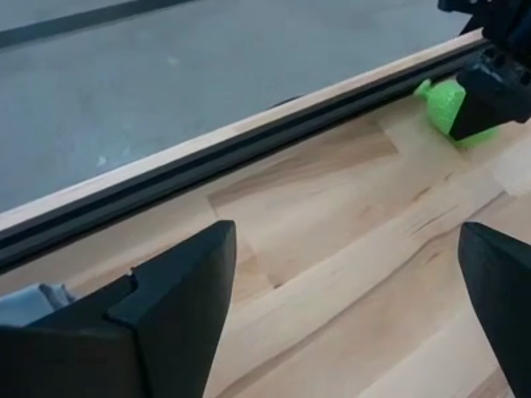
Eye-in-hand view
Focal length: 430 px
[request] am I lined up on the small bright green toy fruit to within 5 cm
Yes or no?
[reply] no
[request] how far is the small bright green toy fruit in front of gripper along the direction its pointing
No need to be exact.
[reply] 29 cm
